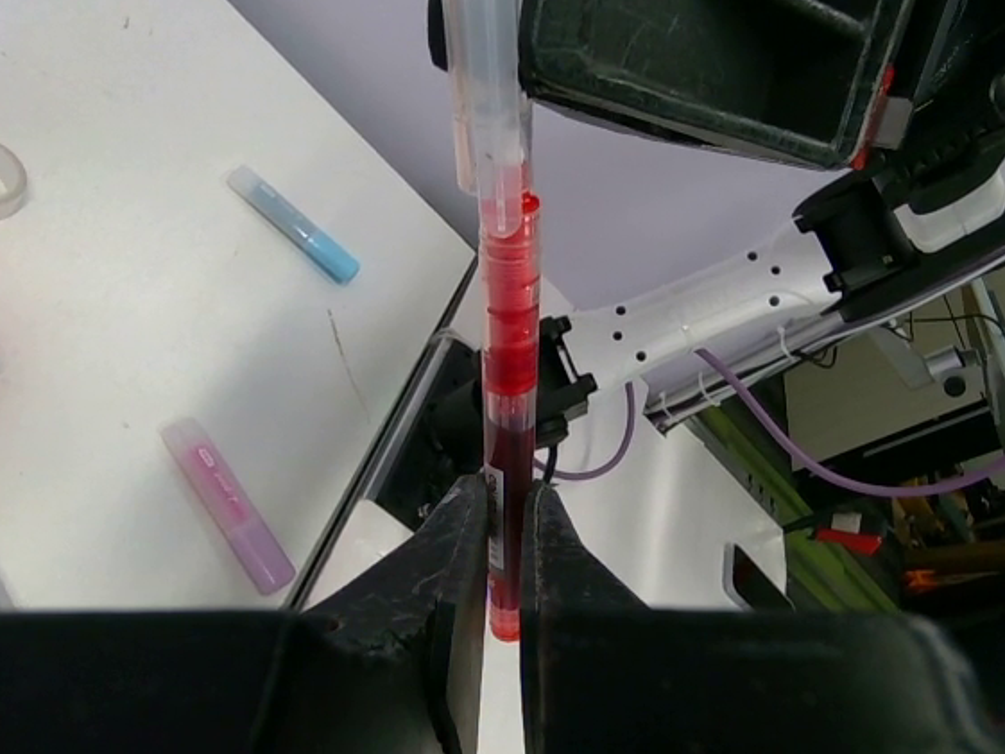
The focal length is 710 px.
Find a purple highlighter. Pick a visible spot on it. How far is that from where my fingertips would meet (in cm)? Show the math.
Where the fingertips would meet: pixel (506, 498), depth ≈ 14.9 cm
Purple highlighter: pixel (196, 454), depth ≈ 42.4 cm
Forward = object depth - fingertip depth = 42.4 - 14.9 = 27.5 cm
Right of the fingertips ≈ -19.9 cm
Down from the fingertips ≈ 0.4 cm
Straight-line distance = √(forward² + right² + down²) = √(27.5² + (-19.9)² + 0.4²) = 33.9 cm
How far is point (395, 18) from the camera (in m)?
0.655
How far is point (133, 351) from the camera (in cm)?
43.1
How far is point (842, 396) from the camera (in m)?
3.584
